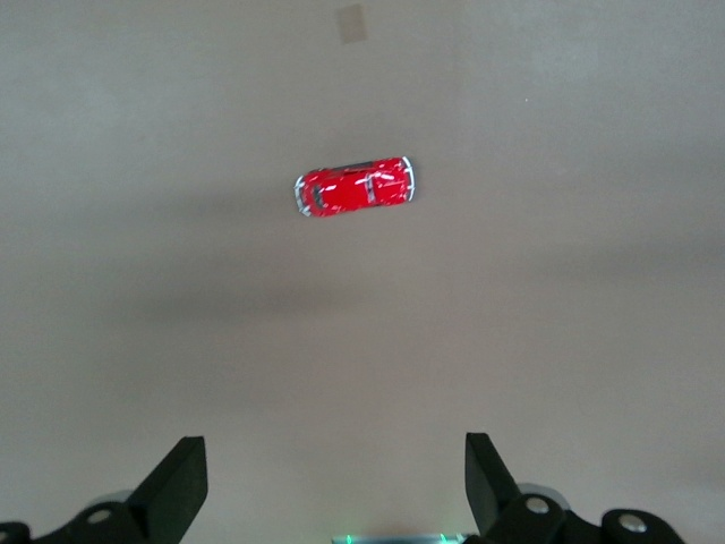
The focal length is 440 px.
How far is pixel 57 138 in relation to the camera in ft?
1.433

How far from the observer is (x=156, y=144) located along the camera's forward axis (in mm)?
436

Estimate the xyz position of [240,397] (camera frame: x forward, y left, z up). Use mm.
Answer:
(539, 154, -148)

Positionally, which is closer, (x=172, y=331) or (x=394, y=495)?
(x=172, y=331)

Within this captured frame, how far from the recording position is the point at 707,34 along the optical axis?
1.279 ft

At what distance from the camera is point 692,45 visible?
0.393 metres

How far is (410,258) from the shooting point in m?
0.472

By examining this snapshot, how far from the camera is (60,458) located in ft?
1.908

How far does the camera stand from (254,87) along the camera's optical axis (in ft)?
1.364

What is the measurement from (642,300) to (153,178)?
1.770ft

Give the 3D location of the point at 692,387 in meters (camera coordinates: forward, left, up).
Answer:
(0.516, -0.388, -0.131)

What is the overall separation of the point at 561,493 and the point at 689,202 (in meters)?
0.396

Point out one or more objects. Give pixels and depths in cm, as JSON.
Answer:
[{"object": "toy", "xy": [355, 187], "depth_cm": 42.3}]

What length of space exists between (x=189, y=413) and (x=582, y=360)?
1.581 ft

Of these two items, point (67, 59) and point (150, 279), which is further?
point (150, 279)

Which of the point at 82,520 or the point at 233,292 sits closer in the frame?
the point at 82,520

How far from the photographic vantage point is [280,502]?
0.599 metres

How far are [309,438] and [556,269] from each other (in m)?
0.360
